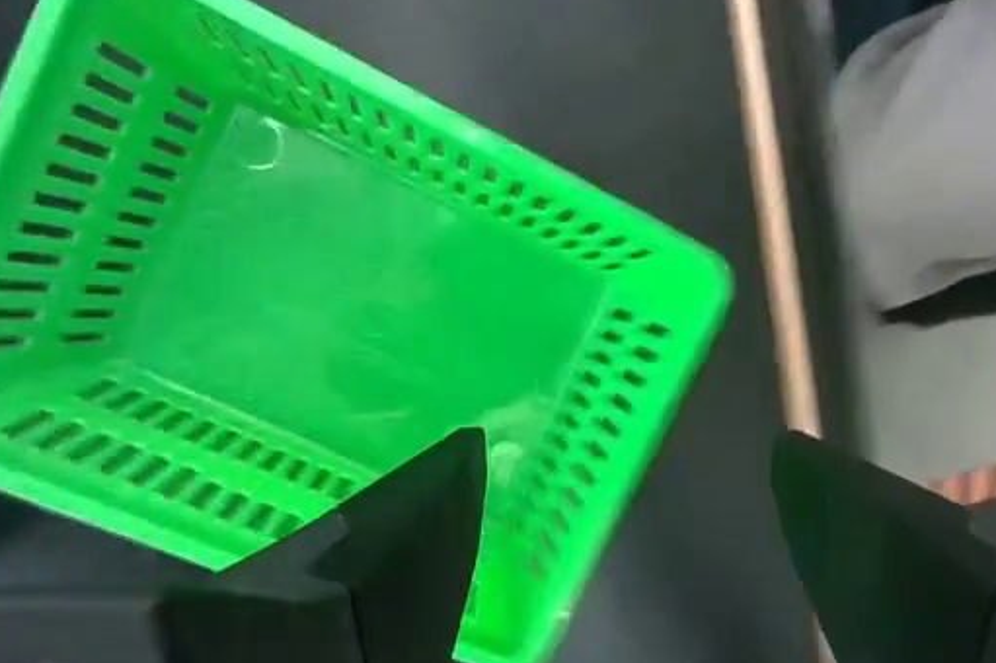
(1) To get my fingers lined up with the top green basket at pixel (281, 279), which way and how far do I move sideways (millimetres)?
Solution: 98 mm to the left
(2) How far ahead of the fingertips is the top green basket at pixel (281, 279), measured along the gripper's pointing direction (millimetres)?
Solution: 86 mm
